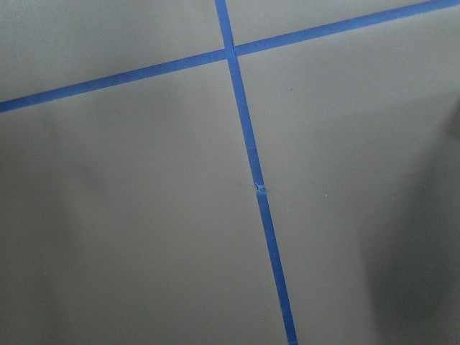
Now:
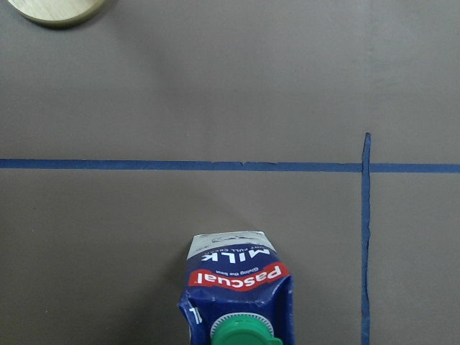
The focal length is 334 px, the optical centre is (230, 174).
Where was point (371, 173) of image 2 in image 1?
out of view
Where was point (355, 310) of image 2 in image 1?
out of view
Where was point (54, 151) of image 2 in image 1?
[298, 21]
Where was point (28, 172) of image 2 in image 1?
[274, 51]
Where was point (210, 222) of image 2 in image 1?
out of view
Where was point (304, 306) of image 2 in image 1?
out of view
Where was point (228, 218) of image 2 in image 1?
out of view
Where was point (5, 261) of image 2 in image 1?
[270, 152]
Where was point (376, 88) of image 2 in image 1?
out of view
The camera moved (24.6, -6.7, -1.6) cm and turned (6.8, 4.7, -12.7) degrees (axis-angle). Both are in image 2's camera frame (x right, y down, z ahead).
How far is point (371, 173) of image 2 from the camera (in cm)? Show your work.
Same point in image 1: out of view, so can't triangulate
Depth by eye ~ 35.6 cm
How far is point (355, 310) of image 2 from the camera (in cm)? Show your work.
Same point in image 1: out of view, so can't triangulate
Depth by eye ~ 35.3 cm
